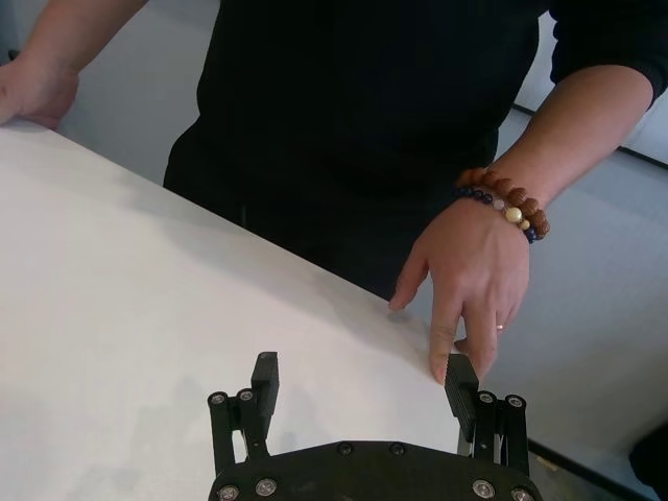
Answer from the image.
Query: Give the depth of pixel (228, 156) relative to the camera. Roughly is fine. Use a full sentence.
Result: The scene depth at pixel (228, 156) is 0.47 m.
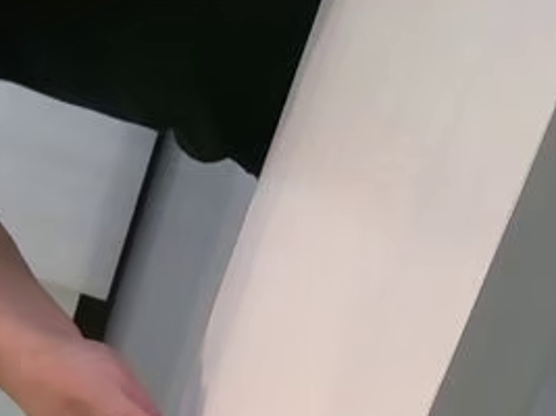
Query: Give the depth of pixel (198, 204) relative to the camera. Roughly is fine. Use a full sentence.
Result: The scene depth at pixel (198, 204) is 1.27 m.
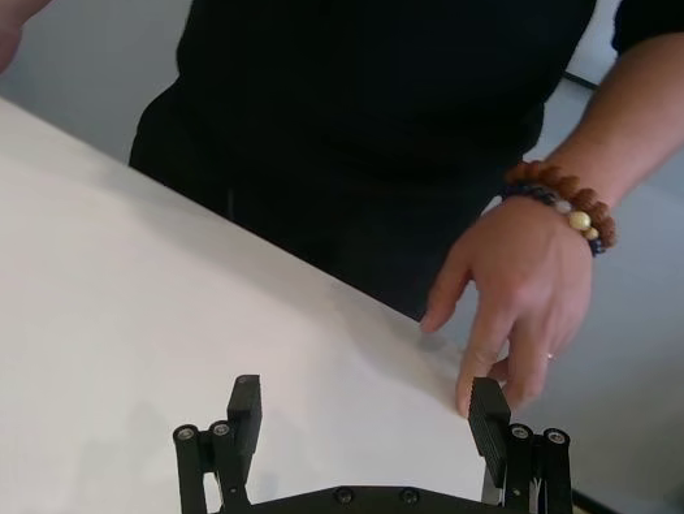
Query: Give the depth of pixel (444, 210) relative to the camera. Roughly is fine. Use a full sentence.
Result: The scene depth at pixel (444, 210) is 0.48 m.
